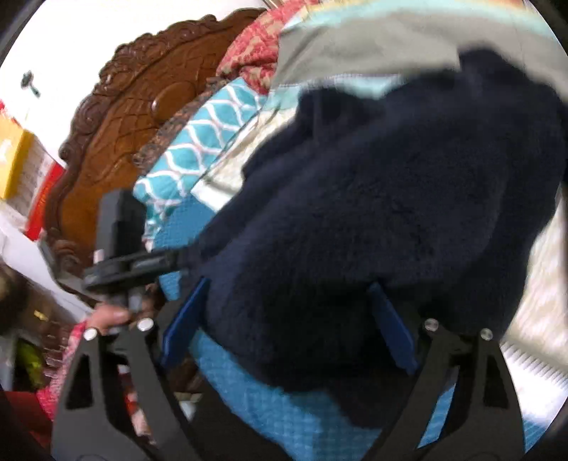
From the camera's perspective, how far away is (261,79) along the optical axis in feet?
2.048

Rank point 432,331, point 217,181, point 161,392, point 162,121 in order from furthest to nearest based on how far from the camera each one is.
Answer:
1. point 162,121
2. point 217,181
3. point 432,331
4. point 161,392

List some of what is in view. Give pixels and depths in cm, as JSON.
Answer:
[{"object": "carved headboard", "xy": [117, 134], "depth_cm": 66.6}]

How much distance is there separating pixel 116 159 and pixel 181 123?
1.104 feet

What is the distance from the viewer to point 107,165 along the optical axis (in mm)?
665

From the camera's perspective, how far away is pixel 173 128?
2.324 ft

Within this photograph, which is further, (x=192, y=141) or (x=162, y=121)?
(x=162, y=121)

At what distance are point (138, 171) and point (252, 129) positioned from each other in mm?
563

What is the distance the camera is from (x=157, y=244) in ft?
1.702

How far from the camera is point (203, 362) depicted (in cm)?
23.5

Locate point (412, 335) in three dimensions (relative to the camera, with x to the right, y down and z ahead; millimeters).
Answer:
(49, 42, 67)

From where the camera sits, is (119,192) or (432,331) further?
(119,192)

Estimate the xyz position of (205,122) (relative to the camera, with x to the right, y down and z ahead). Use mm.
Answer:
(-255, -332, 601)

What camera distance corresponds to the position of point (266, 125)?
1.679 feet

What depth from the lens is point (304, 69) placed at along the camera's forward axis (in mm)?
518

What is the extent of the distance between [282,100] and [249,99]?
179 mm

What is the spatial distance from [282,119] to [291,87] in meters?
0.186

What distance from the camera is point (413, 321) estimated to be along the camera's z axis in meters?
0.075
